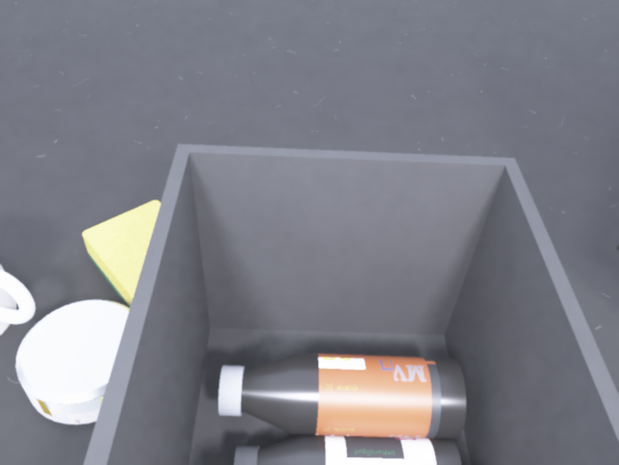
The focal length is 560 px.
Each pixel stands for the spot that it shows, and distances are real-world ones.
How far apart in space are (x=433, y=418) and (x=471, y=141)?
40.0 centimetres

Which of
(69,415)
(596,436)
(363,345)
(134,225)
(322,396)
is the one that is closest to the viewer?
(596,436)

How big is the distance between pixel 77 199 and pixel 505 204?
40.3 cm

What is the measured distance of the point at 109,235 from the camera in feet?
1.540

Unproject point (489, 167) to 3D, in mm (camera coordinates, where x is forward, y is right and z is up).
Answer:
(332, 106, 38)

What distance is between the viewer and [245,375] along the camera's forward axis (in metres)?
0.345

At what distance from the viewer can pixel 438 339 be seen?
44.3 cm

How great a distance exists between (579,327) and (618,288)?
11.55 inches

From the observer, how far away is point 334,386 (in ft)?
1.087

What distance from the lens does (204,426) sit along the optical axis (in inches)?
15.00

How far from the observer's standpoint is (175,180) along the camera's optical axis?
30.6 centimetres

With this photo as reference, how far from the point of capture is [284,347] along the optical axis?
0.430m

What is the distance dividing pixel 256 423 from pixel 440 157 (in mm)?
215

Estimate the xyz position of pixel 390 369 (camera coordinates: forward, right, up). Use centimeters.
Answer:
(34.0, 4.9, -8.3)

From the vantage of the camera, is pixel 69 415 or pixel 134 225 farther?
pixel 134 225

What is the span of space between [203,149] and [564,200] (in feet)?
1.354

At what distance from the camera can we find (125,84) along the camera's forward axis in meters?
0.704

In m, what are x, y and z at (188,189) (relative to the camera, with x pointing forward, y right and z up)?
(0.325, -0.070, 0.025)

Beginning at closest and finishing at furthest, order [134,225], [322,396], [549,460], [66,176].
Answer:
[549,460]
[322,396]
[134,225]
[66,176]

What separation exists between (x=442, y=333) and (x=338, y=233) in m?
0.139

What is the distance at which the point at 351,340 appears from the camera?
0.438 metres
